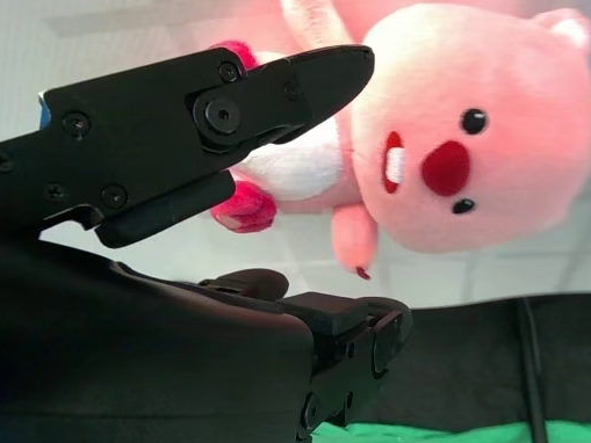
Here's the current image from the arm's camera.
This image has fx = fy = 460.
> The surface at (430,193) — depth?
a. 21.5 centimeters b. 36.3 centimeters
a.
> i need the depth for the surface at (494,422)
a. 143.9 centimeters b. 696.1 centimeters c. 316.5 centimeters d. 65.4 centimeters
d.
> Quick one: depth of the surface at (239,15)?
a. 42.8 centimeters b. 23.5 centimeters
b.
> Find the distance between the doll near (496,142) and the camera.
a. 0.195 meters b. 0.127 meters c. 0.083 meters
a.
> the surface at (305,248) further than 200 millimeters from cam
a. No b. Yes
b.
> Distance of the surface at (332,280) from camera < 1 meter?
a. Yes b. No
a.
